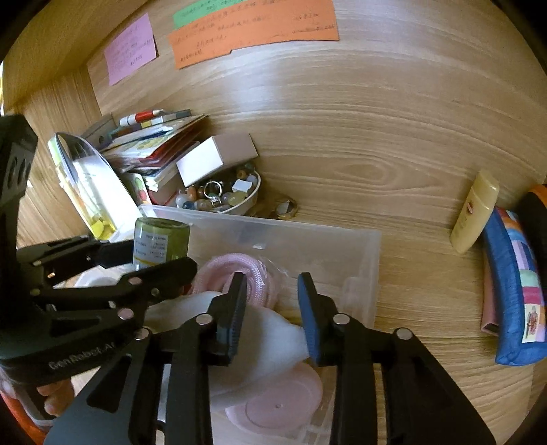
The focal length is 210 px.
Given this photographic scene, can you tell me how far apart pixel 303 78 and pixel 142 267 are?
224mm

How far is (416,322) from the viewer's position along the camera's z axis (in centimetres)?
14.8

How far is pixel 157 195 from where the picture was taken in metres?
0.23

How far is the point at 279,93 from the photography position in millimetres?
200

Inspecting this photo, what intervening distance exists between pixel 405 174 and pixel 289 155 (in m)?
0.14

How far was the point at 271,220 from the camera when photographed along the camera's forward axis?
0.16 meters

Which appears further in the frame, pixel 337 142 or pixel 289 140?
pixel 289 140

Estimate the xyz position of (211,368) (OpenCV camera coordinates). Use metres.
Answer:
(-0.026, 0.062, 0.075)

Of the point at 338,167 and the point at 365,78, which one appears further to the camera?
the point at 338,167

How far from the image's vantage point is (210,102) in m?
0.23

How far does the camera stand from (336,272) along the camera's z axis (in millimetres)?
178

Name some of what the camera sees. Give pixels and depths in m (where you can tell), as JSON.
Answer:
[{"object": "pink lid", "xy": [280, 407], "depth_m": 0.089}, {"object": "yellow lotion bottle", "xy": [475, 212]}, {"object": "box", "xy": [274, 228], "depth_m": 0.164}, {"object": "pink cord roll", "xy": [253, 274]}, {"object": "white cloth", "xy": [274, 335], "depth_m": 0.092}, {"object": "blue pencil case", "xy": [513, 291]}]

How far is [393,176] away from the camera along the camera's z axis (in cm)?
21.2

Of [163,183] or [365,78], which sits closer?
[365,78]

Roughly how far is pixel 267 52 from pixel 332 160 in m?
0.15

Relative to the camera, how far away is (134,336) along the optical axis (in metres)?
0.06

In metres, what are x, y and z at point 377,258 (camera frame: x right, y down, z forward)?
(0.068, 0.020, 0.120)

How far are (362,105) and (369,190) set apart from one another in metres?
0.10
